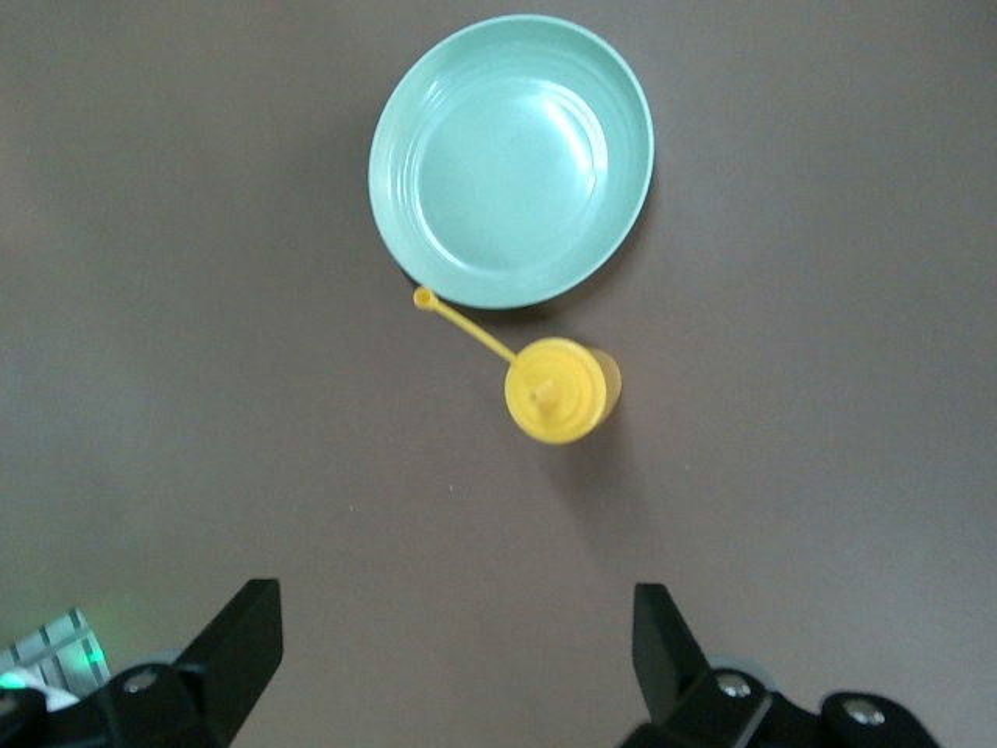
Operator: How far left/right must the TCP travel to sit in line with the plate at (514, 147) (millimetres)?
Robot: right: 22
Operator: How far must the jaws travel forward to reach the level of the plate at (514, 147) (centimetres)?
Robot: 28.3
